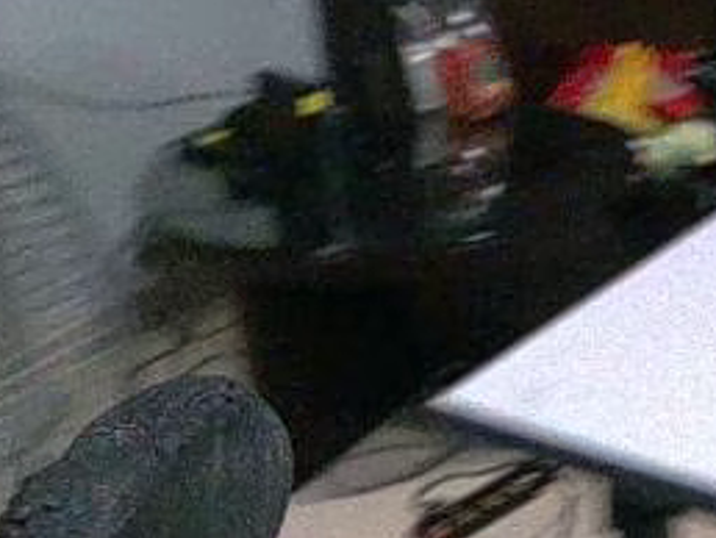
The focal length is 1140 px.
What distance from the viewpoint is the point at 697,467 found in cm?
40.5

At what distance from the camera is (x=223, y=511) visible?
87 mm

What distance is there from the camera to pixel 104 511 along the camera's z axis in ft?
0.241

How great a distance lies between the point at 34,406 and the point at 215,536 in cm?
39.1

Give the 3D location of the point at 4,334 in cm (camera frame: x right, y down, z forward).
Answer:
(-13.1, 2.6, 44.6)

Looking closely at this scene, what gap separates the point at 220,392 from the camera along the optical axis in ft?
0.304

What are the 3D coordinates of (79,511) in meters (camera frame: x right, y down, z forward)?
(-0.017, 0.016, 0.074)

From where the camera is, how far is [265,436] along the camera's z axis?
0.323 ft

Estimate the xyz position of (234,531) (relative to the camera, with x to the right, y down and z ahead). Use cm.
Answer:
(-1.0, 2.1, 8.9)

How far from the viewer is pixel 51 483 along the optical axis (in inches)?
3.05

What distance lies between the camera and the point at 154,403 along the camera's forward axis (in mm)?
90

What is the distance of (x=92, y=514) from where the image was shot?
7.3 centimetres

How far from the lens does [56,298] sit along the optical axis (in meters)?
0.462
